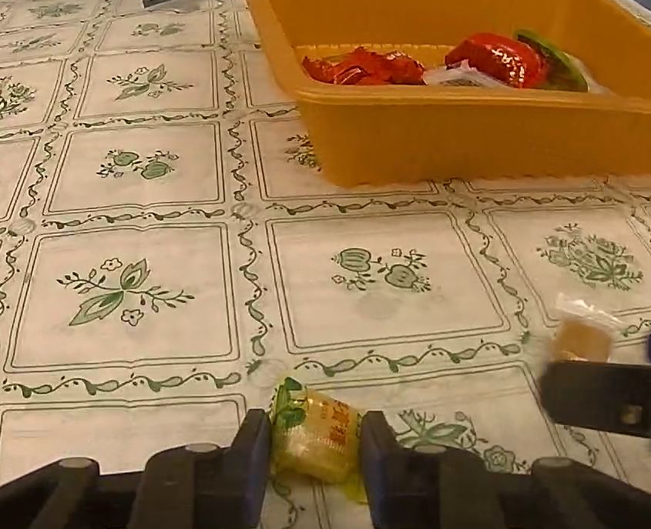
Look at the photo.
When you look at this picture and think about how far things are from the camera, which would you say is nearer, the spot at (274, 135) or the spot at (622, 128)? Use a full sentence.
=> Of the spot at (274, 135) and the spot at (622, 128), the camera is closer to the spot at (622, 128).
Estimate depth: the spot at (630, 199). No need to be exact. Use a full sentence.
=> The spot at (630, 199) has a depth from the camera of 0.29m.
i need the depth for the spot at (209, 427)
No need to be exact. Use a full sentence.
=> From the lens, the spot at (209, 427) is about 0.17m away.
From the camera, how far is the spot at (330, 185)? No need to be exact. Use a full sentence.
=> Seen from the camera, the spot at (330, 185) lies at a depth of 0.27m.
